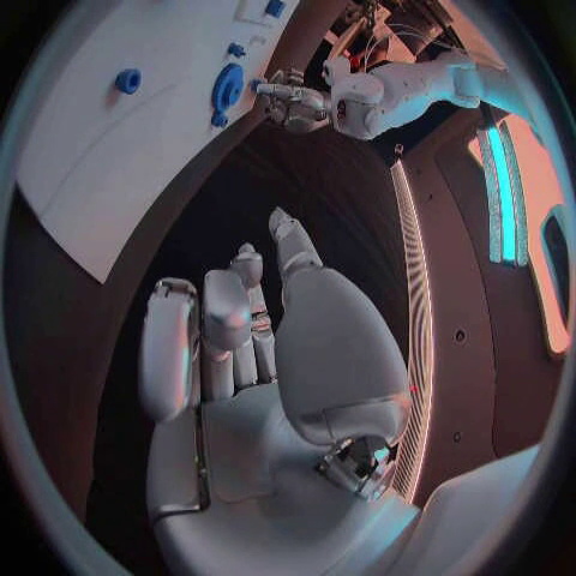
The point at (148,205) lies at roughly 149 mm from the camera.
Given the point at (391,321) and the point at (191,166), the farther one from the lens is the point at (391,321).
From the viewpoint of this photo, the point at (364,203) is 1308 mm away.
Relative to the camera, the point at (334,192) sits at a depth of 1111 mm.
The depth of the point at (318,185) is 1038 mm.
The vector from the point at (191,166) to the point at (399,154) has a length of 3351 mm.
